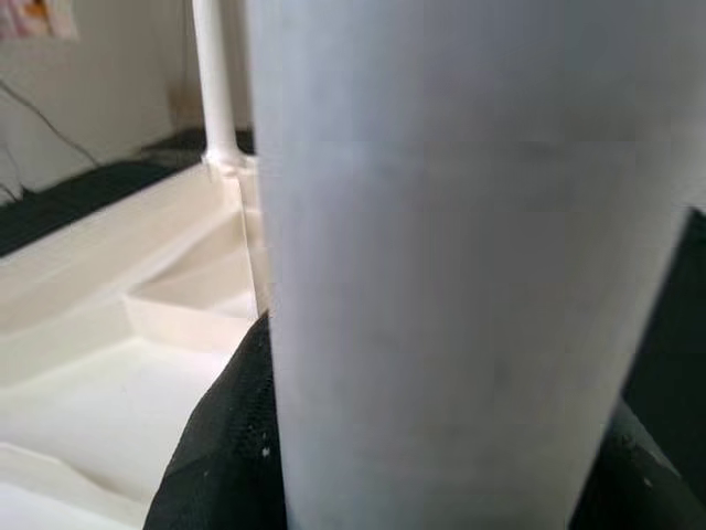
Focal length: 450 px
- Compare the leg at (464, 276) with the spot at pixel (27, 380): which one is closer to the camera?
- It's the leg at (464, 276).
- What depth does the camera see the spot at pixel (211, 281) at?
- Roughly 35.4 cm.
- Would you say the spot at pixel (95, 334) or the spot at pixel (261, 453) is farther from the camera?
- It would be the spot at pixel (95, 334).
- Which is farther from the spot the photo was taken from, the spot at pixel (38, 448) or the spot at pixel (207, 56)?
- It would be the spot at pixel (207, 56).
